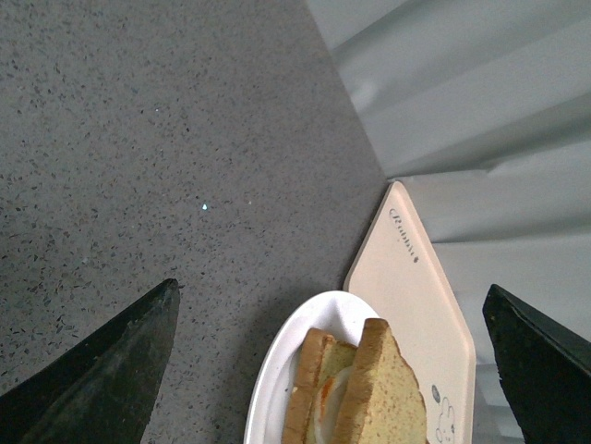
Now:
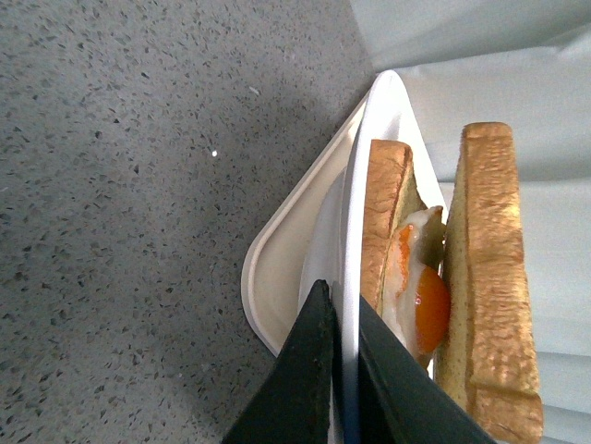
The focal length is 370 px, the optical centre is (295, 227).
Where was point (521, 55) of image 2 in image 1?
[469, 173]
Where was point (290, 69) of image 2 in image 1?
[348, 190]
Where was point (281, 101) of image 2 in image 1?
[346, 208]
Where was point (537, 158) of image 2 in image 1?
[491, 226]
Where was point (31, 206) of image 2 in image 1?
[282, 263]
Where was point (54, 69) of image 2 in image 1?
[281, 212]
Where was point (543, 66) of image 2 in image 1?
[481, 178]
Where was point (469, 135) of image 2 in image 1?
moved
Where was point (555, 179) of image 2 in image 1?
[503, 238]
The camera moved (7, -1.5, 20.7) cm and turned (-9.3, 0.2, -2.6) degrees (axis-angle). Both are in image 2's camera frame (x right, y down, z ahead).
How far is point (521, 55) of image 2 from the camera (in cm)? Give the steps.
Same point in image 1: (469, 173)
Lens distortion: small
Corrected for the turn = (469, 173) rotated by (9.3, -0.2, 2.6) degrees = (477, 118)
Parallax in y = 118 − 55 = 63 px
Pixels from centre = 118 − 227 = -109 px
Depth = (focal length × move down − pixels from centre × move ahead) / parallax = (370 × (-1.5) − (-109) × 20.7) / 63 = (-555 − (-2256.3)) / 63 = 1701.3 / 63 = 27.0 cm
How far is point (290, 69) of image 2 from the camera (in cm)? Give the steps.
Same point in image 1: (348, 190)
Lens distortion: small
Corrected for the turn = (348, 190) rotated by (9.3, -0.2, 2.6) degrees = (351, 130)
Parallax in x = 351 − 290 = 61 px
Pixels from centre = 351 − 295 = 56 px
Depth = (focal length × move right − pixels from centre × move ahead) / parallax = (370 × 7 − 56 × 20.7) / 61 = (2590 − 1159.2) / 61 = 1430.8 / 61 = 23.5 cm
